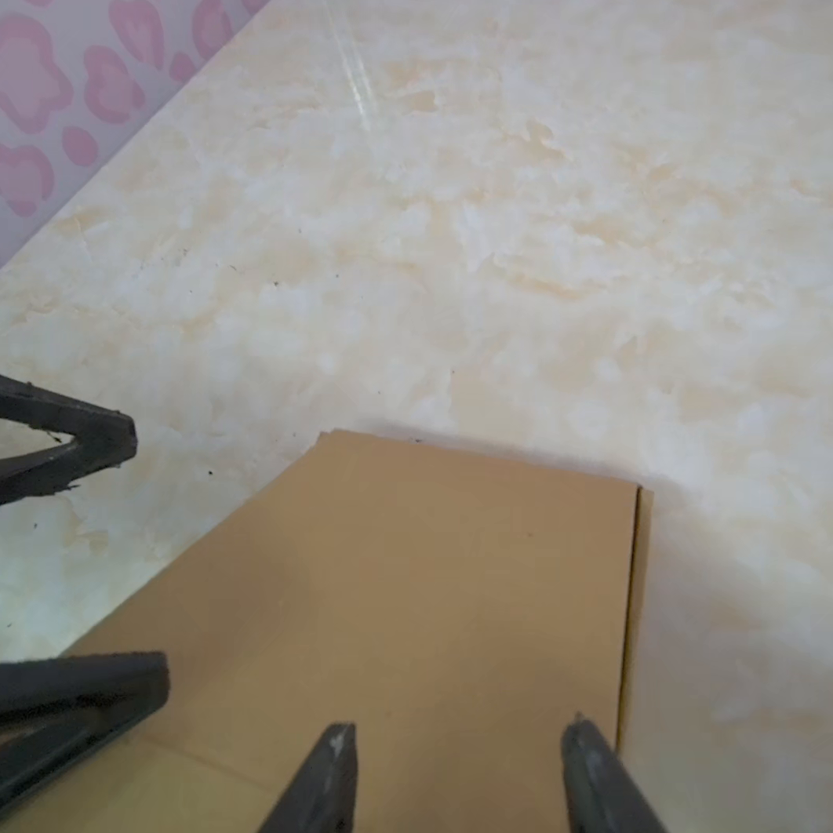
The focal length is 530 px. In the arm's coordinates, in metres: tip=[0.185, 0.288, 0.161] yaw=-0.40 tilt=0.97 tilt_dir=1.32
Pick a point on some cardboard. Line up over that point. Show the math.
Cardboard: pixel (409, 595)
Going straight down, the gripper lands at: (488, 753)
Offset right in the picture ≈ -0.029 m
Offset up in the picture ≈ 0.042 m
Picture right, in the arm's axes = (cos(yaw), sin(yaw)) = (cos(-0.40), sin(-0.40)) = (0.921, -0.389)
Picture up, in the arm's axes = (-sin(yaw), cos(yaw)) = (0.389, 0.921)
Move = offset right · picture right + offset up · picture up = -0.029 · (0.921, -0.389) + 0.042 · (0.389, 0.921) = (-0.010, 0.050) m
Target = tip + move = (0.185, 0.288) + (-0.010, 0.050) = (0.175, 0.338) m
Length of the move = √((-0.010)² + 0.050²) = 0.051 m
Lined up already (within 0.02 m)? 0.051 ≥ 0.02, so no
